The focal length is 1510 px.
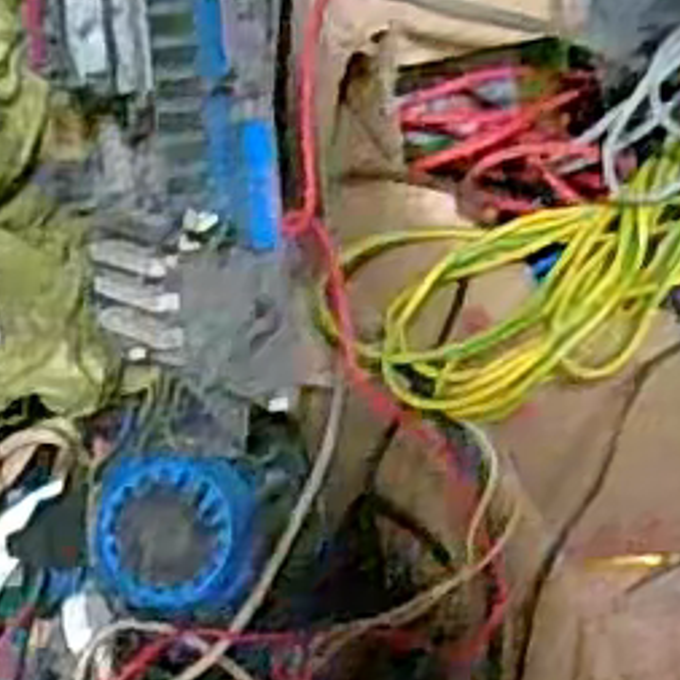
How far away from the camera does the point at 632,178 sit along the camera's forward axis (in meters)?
0.713

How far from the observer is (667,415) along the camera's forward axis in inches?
34.66

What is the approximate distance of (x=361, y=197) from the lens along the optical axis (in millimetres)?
759

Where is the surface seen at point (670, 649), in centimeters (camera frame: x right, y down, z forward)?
(21.0, 19.7, 96.2)

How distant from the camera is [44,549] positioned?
3.127 feet

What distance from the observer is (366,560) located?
2.764 feet

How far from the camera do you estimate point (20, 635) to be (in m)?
0.938

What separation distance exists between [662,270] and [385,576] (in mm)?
243

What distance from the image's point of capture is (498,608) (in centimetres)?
76.7

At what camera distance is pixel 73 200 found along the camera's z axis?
34.30 inches

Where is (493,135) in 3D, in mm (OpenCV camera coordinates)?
(76, -101, 751)

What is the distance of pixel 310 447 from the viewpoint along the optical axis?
80.7 centimetres

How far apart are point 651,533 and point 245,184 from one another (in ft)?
1.215

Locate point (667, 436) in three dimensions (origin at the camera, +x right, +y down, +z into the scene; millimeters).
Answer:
(192, 57, 889)
